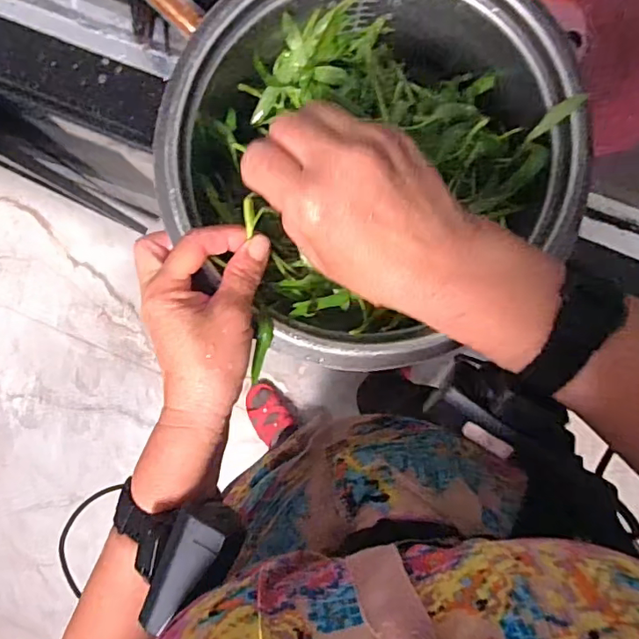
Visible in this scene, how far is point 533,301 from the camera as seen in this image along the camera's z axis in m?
0.250

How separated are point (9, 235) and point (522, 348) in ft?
4.432

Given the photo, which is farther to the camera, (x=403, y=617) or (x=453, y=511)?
(x=453, y=511)

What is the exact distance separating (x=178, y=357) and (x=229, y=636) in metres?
0.140

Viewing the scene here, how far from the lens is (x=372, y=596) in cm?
21.8

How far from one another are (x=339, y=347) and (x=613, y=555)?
16.2 centimetres

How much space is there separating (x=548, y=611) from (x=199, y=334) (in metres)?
0.192

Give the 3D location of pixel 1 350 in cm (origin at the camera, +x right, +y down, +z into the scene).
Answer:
(-78.2, 7.4, 119.2)

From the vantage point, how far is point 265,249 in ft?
1.032

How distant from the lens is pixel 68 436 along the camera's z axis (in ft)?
3.935

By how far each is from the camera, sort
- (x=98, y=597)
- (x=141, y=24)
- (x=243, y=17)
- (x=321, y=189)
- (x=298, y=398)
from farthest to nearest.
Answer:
(x=298, y=398), (x=141, y=24), (x=243, y=17), (x=98, y=597), (x=321, y=189)

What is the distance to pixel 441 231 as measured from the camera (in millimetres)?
252

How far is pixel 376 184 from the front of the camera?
23.6 centimetres

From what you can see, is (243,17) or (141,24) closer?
(243,17)

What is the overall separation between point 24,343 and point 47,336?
0.203ft

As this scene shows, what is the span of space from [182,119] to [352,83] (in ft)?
0.418

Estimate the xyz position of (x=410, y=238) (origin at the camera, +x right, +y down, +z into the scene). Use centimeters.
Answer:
(3.9, -3.6, 24.9)

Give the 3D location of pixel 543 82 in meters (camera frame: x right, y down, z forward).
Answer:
(0.129, -0.139, 0.344)

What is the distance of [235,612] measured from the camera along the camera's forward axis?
0.703ft

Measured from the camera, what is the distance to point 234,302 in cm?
29.3

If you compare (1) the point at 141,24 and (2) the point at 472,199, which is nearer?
(2) the point at 472,199

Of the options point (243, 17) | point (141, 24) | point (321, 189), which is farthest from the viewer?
point (141, 24)

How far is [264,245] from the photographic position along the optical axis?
0.314 metres
